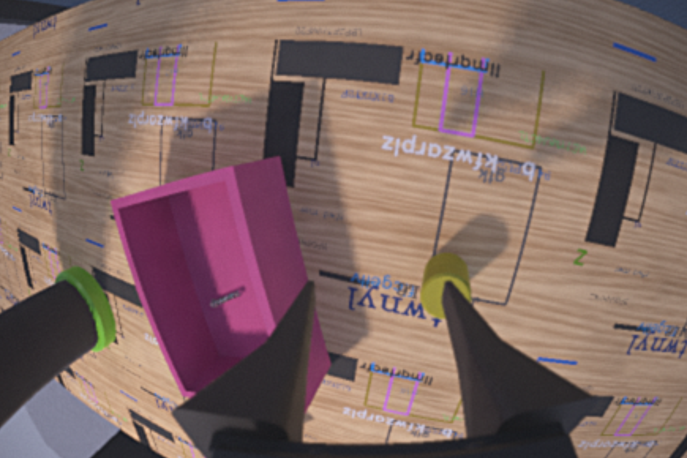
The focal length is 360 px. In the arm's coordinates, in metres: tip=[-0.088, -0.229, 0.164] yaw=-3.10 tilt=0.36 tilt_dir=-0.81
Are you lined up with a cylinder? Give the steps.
Cylinder: at (435, 280)
Going straight down, the gripper lands at: (401, 237)
Gap right in the picture ≈ 0.021 m
Gap up in the picture ≈ -0.010 m
Picture right, in the arm's axes = (cos(yaw), sin(yaw)) = (cos(-3.10), sin(-3.10)) = (-0.999, -0.042)
Picture up, in the arm's axes = (-sin(yaw), cos(yaw)) = (0.042, -0.999)
Move = gap right * picture right + gap up * picture up = 0.021 * (-0.999, -0.042) + (-0.010) * (0.042, -0.999) = (-0.021, 0.009) m
Target = tip + move = (-0.088, -0.229) + (-0.021, 0.009) = (-0.109, -0.220) m
Length of the move = sqrt((-0.021)^2 + 0.009^2) = 0.023 m
Lined up (within 0.02 m)? 0.023 >= 0.02, so no
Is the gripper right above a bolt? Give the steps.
Bolt: at (225, 299)
Going straight down, the gripper lands at: (401, 237)
Gap right in the picture ≈ -0.114 m
Gap up in the picture ≈ -0.051 m
Picture right, in the arm's axes = (cos(yaw), sin(yaw)) = (cos(-3.10), sin(-3.10)) = (-0.999, -0.042)
Picture up, in the arm's axes = (-sin(yaw), cos(yaw)) = (0.042, -0.999)
Move = gap right * picture right + gap up * picture up = -0.114 * (-0.999, -0.042) + (-0.051) * (0.042, -0.999) = (0.112, 0.056) m
Target = tip + move = (-0.088, -0.229) + (0.112, 0.056) = (0.024, -0.173) m
Length of the move = sqrt(0.112^2 + 0.056^2) = 0.125 m
Lined up (within 0.02 m)? 0.125 >= 0.02, so no
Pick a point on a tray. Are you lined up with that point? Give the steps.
Tray: at (210, 264)
Going straight down, the gripper lands at: (401, 237)
Gap right in the picture ≈ -0.126 m
Gap up in the picture ≈ -0.029 m
Picture right, in the arm's axes = (cos(yaw), sin(yaw)) = (cos(-3.10), sin(-3.10)) = (-0.999, -0.042)
Picture up, in the arm's axes = (-sin(yaw), cos(yaw)) = (0.042, -0.999)
Move = gap right * picture right + gap up * picture up = -0.126 * (-0.999, -0.042) + (-0.029) * (0.042, -0.999) = (0.125, 0.034) m
Target = tip + move = (-0.088, -0.229) + (0.125, 0.034) = (0.037, -0.195) m
Length of the move = sqrt(0.125^2 + 0.034^2) = 0.130 m
Lined up (within 0.02 m)? 0.130 >= 0.02, so no
